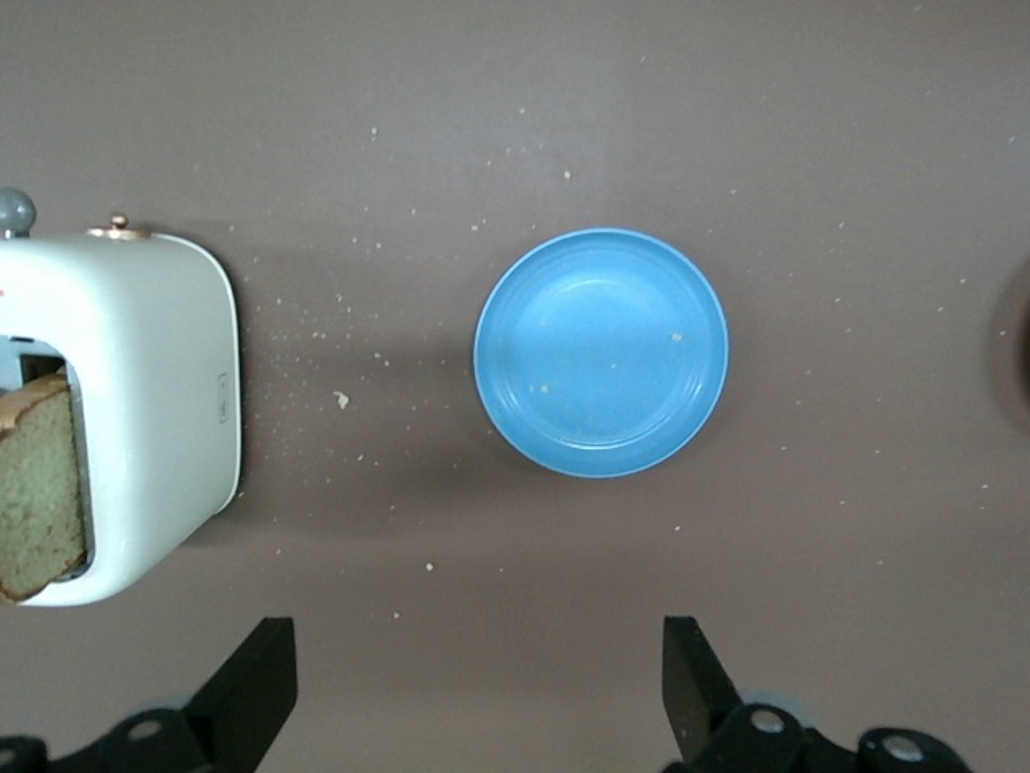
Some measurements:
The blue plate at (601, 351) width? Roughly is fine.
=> about 20 centimeters
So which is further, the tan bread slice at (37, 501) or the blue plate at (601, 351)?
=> the blue plate
